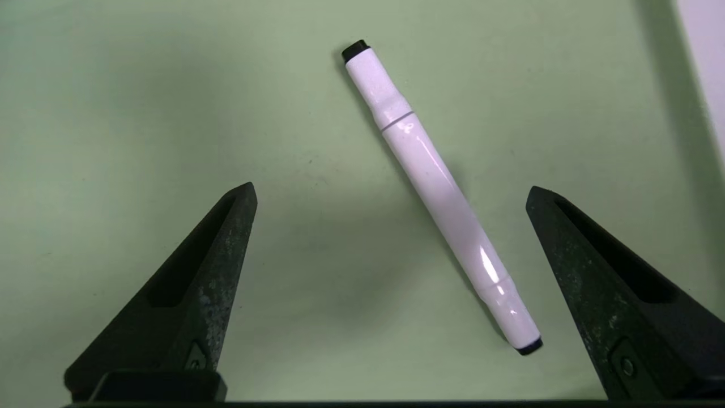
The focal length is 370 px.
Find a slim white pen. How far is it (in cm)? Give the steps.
Location: (436, 187)
Endpoints: (351, 44), (534, 351)
Size in pixels = √((534 - 351)² + (351 - 44)²) = 357 px
Physical size ≈ 15.0 cm
Distance = focal length × physical size / size in pixels = 370 × 15.0 / 357 = 15.5 cm
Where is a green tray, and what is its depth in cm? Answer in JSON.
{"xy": [142, 114], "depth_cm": 16.1}
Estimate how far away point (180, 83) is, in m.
0.16
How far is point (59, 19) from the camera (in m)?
0.16
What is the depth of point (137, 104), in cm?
16.1
